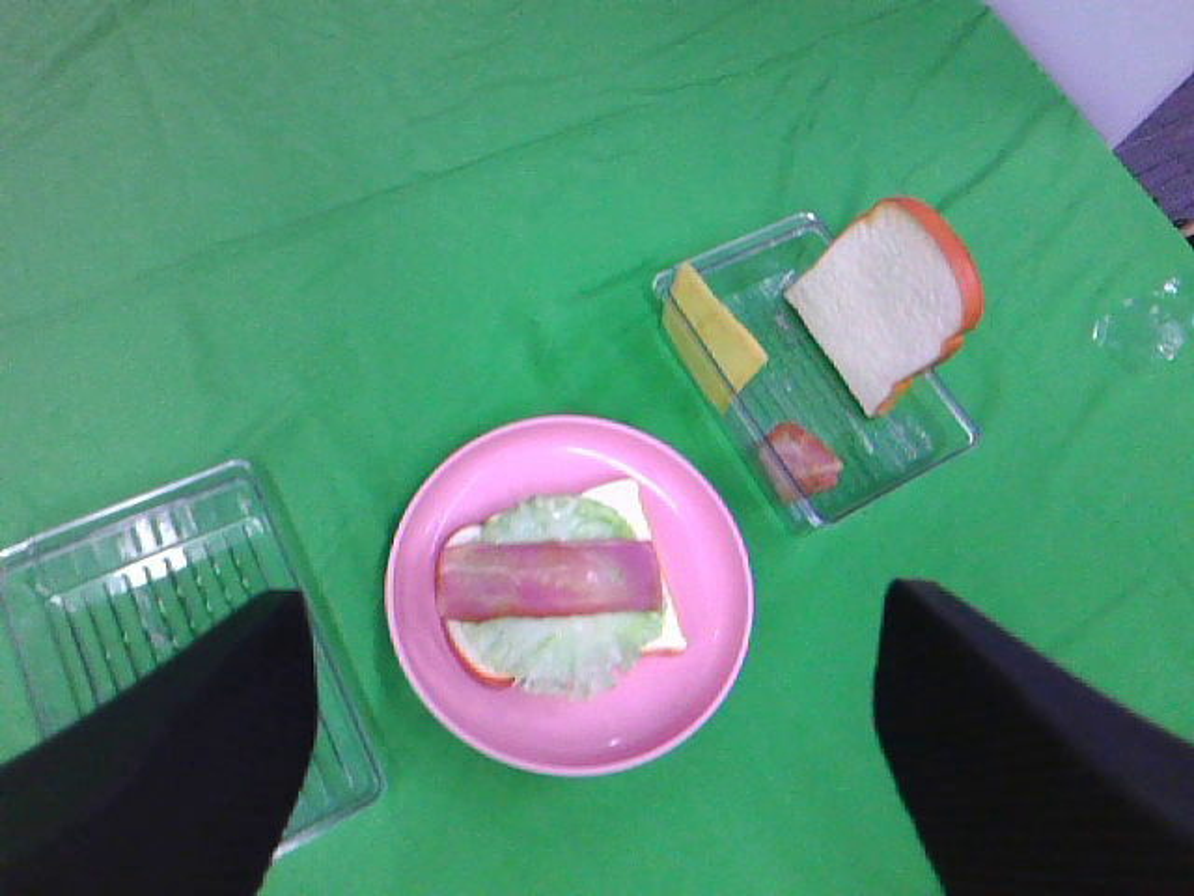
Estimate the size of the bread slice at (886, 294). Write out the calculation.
Actual size ≈ 10.3 cm
Opposite edges: (838, 238), (942, 359)
Apparent size = √((942 - 838)² + (359 - 238)²) = 160 px
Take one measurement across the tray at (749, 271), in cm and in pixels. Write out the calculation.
Actual size ≈ 20.6 cm
Opposite edges: (722, 247), (892, 488)
Apparent size = √((892 - 722)² + (488 - 247)²) = 295 px
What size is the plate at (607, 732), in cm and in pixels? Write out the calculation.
Actual size ≈ 20.6 cm
Opposite edges: (439, 467), (698, 725)
Apparent size = √((698 - 439)² + (725 - 467)²) = 366 px
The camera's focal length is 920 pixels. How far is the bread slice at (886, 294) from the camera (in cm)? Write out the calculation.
Distance from the camera = focal length × actual size / apparent size = 920 × 10.3 / 160 = 59.2 cm
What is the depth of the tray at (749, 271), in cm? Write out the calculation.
Distance from the camera = focal length × actual size / apparent size = 920 × 20.6 / 295 = 64.2 cm
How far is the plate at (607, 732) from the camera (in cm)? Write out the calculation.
Distance from the camera = focal length × actual size / apparent size = 920 × 20.6 / 366 = 51.8 cm
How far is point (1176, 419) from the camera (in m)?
0.682
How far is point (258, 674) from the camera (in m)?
0.101
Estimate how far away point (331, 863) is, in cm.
47.5
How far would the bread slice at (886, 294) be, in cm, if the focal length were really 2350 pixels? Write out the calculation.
Distance from the camera = focal length × actual size / apparent size = 2350 × 10.3 / 160 = 151.3 cm
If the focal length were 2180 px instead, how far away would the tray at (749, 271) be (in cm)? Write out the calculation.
Distance from the camera = focal length × actual size / apparent size = 2180 × 20.6 / 295 = 152.2 cm
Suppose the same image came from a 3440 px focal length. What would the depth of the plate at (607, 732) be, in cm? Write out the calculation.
Distance from the camera = focal length × actual size / apparent size = 3440 × 20.6 / 366 = 193.6 cm
